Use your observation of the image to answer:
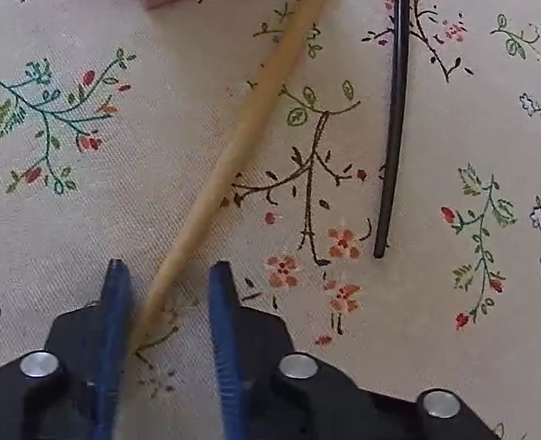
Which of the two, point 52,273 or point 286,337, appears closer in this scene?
point 286,337

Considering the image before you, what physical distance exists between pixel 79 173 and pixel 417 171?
0.354ft

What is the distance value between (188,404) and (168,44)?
0.11 meters

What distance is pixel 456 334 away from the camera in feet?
0.47

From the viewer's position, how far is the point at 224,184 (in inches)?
5.41

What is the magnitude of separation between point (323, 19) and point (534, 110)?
99 millimetres

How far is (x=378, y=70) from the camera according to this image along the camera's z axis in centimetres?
16.0

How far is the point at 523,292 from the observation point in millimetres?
151

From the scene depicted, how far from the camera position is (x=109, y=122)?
0.14 m

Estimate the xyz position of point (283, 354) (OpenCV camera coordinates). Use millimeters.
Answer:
(3, 27, 93)

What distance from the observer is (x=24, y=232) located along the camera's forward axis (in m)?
0.12

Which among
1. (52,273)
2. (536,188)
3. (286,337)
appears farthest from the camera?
(536,188)

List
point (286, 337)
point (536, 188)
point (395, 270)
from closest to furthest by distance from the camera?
1. point (286, 337)
2. point (395, 270)
3. point (536, 188)

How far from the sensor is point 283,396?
0.08m

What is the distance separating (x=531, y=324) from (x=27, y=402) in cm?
15.7

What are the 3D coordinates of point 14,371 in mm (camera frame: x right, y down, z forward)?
(-44, 28, 72)

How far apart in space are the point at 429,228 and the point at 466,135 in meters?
0.04

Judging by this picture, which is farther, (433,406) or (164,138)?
(164,138)

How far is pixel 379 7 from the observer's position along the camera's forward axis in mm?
169

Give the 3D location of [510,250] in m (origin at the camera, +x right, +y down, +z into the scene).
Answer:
(0.087, 0.013, 0.154)

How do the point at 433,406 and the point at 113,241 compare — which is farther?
the point at 113,241

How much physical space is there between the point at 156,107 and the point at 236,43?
3.7 centimetres

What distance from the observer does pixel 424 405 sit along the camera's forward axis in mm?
77
